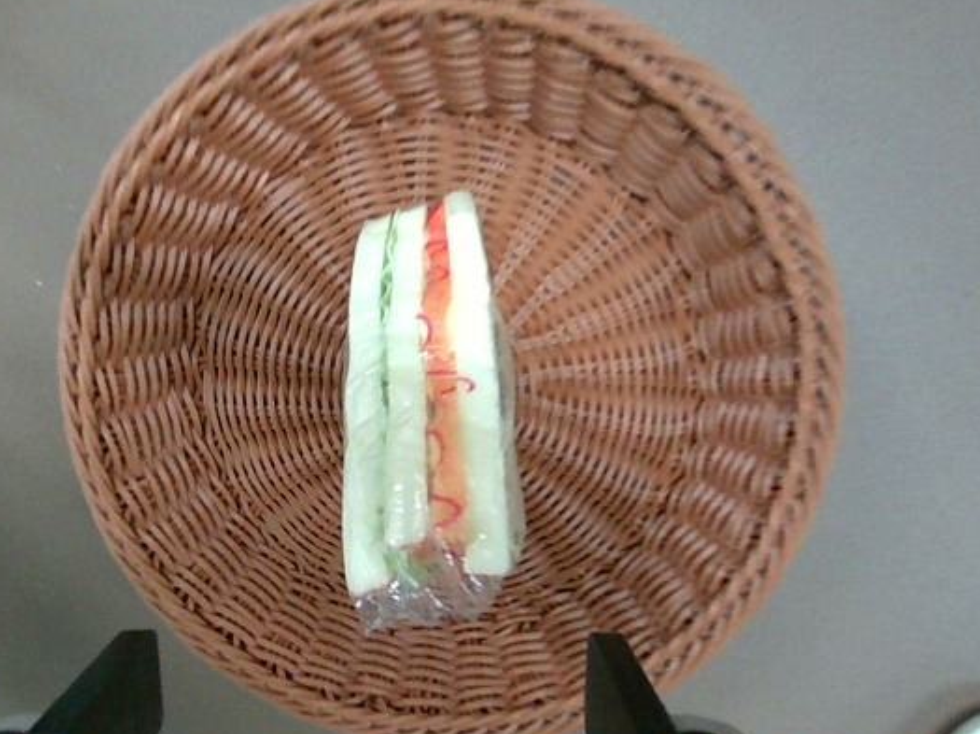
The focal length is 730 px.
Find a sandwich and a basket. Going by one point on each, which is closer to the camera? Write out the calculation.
Sandwich: at (428, 423), depth: about 22.1 cm
Basket: at (187, 234), depth: about 29.3 cm
Comparison: 22.1 < 29.3
Closer to the camera: sandwich
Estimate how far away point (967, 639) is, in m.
0.326
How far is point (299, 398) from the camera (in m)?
0.318
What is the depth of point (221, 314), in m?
0.314
